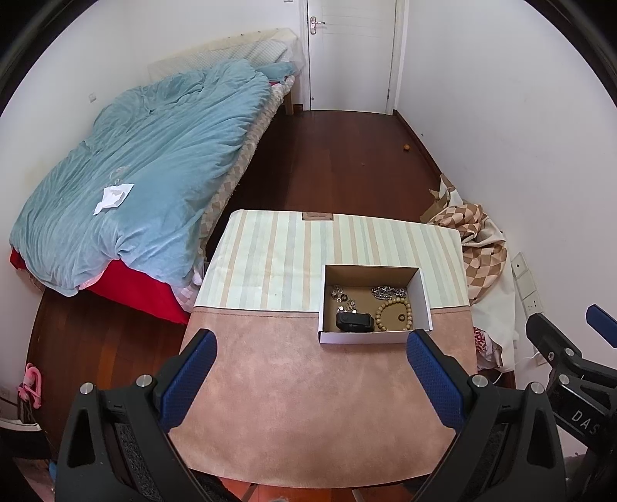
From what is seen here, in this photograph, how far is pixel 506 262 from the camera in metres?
0.711

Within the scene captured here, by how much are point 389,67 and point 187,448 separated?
274.5cm

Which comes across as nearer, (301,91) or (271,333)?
(271,333)

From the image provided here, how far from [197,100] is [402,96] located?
184.6cm

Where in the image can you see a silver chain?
(386, 292)

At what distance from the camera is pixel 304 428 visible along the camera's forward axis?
0.312 m

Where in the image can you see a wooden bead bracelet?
(393, 317)

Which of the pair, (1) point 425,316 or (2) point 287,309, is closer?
(1) point 425,316

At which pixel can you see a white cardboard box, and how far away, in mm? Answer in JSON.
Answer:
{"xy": [424, 294], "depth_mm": 367}

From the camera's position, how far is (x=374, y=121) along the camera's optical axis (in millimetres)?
1950

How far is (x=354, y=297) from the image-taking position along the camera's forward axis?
1.457ft

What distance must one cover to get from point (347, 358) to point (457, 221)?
73.4 cm

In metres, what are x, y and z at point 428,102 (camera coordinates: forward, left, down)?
(1.302, -0.878, -1.182)

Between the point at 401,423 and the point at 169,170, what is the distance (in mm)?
717

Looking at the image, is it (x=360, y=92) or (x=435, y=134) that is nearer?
(x=435, y=134)

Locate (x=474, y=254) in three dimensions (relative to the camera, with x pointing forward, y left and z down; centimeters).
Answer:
(77.9, -65.6, -3.2)

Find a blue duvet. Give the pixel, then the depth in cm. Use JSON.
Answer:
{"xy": [147, 174], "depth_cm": 44.9}

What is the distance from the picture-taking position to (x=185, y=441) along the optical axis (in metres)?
0.281

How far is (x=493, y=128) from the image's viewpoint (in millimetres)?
713

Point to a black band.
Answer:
(355, 323)

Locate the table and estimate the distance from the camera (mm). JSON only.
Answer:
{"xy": [309, 406], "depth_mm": 335}

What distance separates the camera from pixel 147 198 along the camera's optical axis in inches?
16.50

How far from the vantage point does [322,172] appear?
142.3 cm
